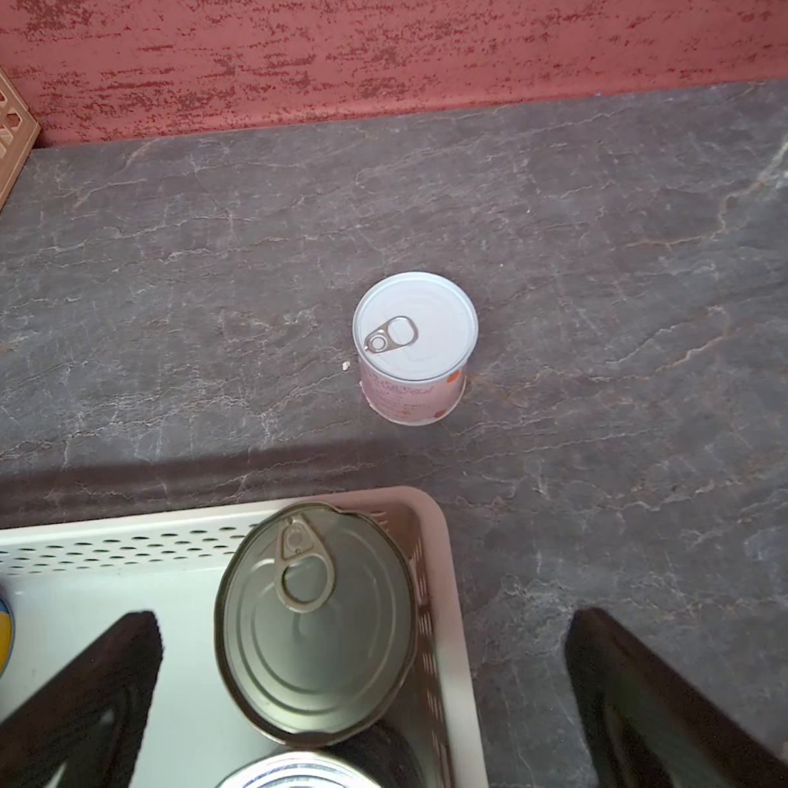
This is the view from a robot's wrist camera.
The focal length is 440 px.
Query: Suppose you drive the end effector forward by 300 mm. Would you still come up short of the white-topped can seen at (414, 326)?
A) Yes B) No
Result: B) No
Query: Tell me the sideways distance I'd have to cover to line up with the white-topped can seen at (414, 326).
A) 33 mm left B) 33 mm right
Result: B) 33 mm right
